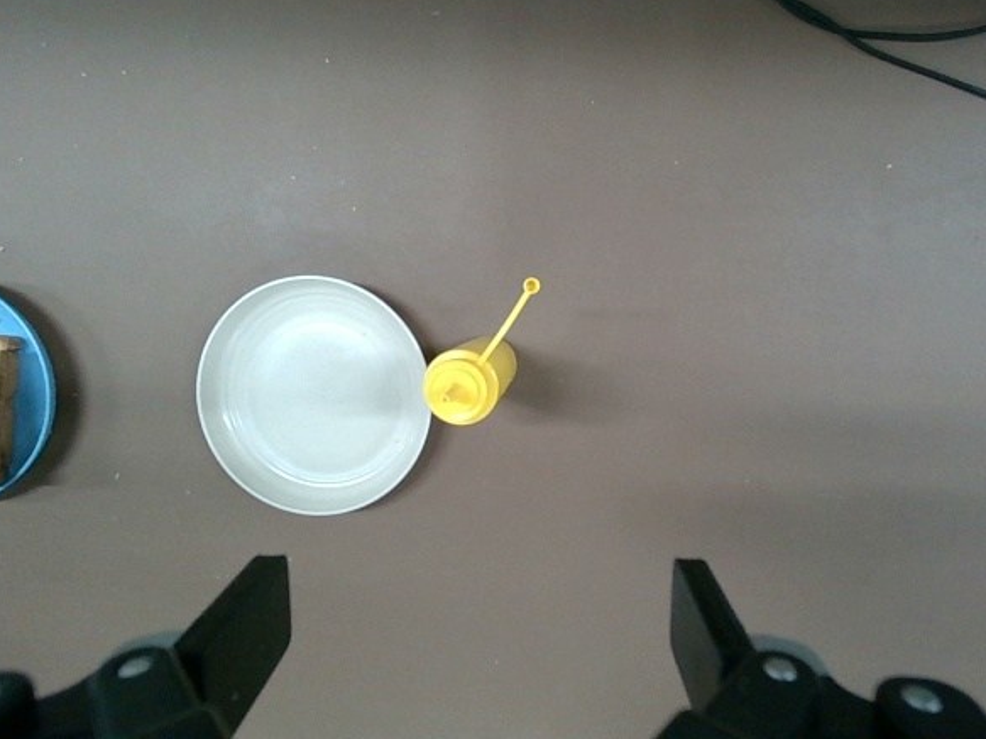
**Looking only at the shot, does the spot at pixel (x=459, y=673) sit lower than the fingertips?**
yes

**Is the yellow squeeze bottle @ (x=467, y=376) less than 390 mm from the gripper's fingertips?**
yes

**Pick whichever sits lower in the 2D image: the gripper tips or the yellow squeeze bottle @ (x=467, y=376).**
the gripper tips

